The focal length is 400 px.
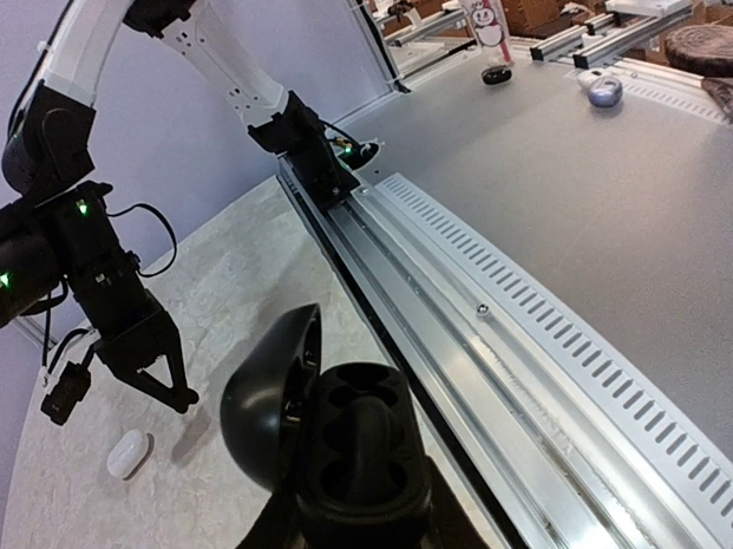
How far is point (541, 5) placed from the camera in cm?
295.6

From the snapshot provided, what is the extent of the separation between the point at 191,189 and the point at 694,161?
0.82 m

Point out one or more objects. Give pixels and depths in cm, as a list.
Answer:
- black charging case (362, 451): 6.8 cm

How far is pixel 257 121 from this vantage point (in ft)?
1.62

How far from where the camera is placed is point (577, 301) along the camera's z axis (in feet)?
0.94

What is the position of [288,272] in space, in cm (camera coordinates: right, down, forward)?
(-9.7, -0.3, 49.3)

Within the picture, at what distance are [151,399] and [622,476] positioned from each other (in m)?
0.49

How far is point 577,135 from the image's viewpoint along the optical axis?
1.407 feet

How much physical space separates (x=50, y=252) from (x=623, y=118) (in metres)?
0.61

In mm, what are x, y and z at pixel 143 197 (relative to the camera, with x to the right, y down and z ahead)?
(-448, -153, 714)

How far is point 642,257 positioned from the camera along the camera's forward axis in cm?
28.2

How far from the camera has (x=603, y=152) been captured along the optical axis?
1.270 feet

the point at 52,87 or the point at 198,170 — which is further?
the point at 198,170

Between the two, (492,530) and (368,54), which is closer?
(492,530)

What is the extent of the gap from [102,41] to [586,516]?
1.652ft

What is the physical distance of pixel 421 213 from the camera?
0.46 metres

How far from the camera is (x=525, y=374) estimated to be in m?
0.27

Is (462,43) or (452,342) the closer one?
(452,342)
